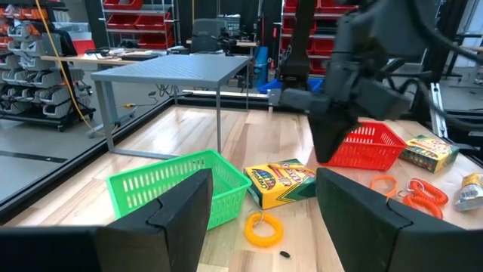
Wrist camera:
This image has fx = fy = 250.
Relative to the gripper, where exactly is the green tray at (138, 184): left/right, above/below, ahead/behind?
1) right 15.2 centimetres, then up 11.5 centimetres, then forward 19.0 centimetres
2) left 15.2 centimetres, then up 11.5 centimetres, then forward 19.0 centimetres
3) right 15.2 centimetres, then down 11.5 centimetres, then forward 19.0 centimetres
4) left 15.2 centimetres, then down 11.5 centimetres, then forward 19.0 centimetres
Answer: 4)
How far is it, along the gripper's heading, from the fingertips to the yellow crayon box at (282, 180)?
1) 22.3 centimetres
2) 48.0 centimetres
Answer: 1)
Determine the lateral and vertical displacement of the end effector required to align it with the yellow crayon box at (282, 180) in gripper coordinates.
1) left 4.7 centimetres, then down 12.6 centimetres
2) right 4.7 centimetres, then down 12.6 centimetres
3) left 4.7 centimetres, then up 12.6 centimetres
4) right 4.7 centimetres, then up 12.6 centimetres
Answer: 2)
